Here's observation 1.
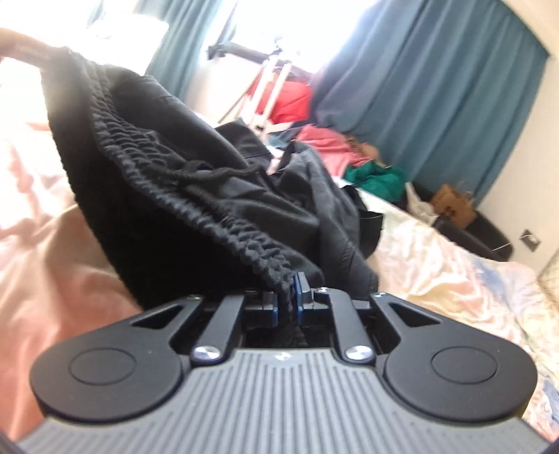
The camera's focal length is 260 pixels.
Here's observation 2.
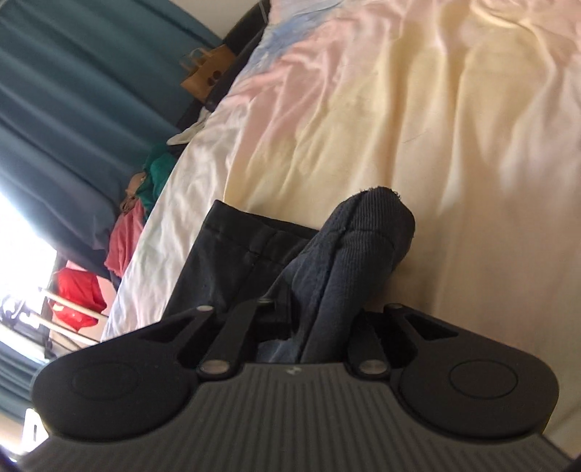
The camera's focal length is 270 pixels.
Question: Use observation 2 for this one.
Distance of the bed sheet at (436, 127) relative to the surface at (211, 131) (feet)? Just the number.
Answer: 1.4

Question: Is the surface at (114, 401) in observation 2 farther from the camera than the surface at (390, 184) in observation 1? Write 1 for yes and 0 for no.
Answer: 0

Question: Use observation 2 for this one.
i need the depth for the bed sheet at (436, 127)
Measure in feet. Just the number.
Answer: 0.5

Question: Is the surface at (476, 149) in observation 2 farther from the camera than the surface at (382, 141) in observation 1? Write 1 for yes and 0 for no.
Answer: 0

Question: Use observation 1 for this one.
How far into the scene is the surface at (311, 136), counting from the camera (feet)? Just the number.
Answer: 4.8

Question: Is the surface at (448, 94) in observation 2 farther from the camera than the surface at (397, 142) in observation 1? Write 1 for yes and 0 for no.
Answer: 0

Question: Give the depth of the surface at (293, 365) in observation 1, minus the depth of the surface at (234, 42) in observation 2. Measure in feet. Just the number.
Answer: -3.8

